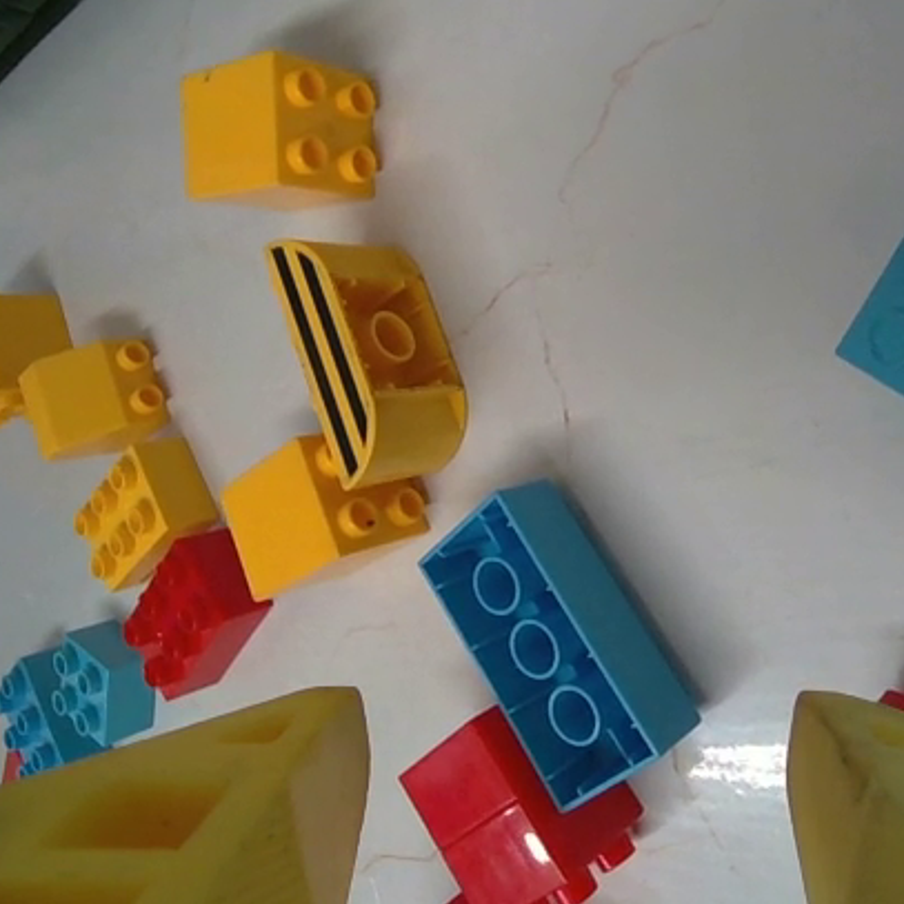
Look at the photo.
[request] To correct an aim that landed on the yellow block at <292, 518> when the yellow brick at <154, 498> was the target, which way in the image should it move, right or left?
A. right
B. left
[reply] B
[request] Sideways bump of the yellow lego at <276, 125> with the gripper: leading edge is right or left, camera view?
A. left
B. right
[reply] A
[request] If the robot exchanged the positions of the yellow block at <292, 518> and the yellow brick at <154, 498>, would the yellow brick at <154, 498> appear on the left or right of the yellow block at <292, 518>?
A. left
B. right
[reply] B
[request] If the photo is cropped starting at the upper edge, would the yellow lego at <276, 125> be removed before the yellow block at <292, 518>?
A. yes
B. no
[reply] A
